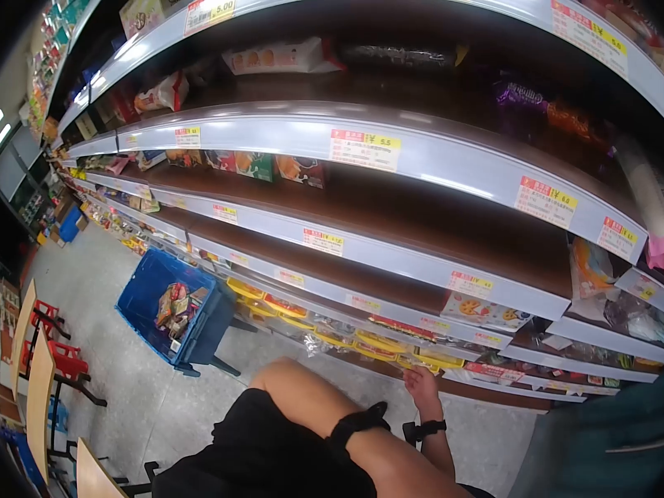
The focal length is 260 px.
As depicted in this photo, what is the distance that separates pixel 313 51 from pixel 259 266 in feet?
1.572

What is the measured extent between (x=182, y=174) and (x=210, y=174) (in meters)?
0.114

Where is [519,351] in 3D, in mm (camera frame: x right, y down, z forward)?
(431, 235, 433)

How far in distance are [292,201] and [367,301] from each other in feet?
0.822

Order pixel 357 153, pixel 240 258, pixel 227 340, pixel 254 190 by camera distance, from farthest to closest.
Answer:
pixel 227 340 > pixel 240 258 > pixel 254 190 > pixel 357 153

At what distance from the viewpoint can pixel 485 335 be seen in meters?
0.436

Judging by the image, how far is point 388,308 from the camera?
0.503 metres

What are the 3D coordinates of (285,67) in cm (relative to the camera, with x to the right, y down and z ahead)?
(-7.0, -26.4, 29.8)

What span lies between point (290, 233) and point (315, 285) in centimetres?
19.2

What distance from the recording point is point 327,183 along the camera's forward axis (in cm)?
41.7

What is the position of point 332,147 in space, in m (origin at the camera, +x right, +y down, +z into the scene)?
(0.000, -0.093, 0.221)

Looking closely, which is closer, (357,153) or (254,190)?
(357,153)

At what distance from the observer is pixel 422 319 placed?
48.2 cm

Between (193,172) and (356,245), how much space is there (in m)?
0.445

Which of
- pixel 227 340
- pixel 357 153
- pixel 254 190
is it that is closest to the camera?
pixel 357 153

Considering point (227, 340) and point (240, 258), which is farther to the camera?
point (227, 340)

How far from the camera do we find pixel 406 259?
334mm

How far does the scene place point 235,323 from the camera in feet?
4.955

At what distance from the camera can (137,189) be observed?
1.856 ft

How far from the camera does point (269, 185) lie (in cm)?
46.6

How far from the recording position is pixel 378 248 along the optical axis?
34.4 cm

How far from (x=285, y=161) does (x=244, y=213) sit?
0.368 ft
